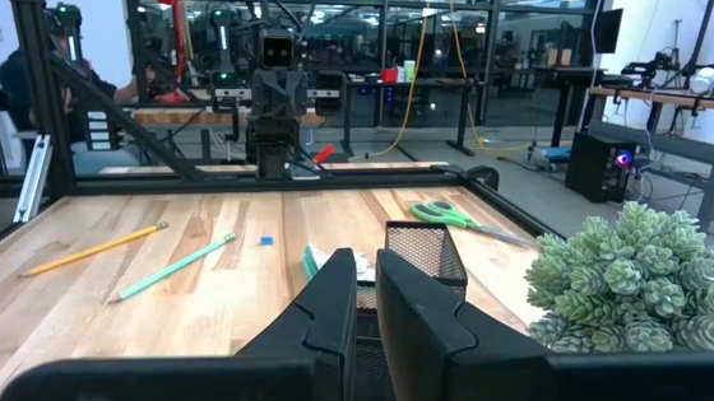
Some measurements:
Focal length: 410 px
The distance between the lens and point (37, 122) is 62.2 cm.
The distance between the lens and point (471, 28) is 447.6 cm.
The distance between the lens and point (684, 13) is 357.2 cm.
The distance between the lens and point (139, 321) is 37.6 cm.
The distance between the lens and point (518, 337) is 6.7 cm.
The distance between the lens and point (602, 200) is 313.4 cm.
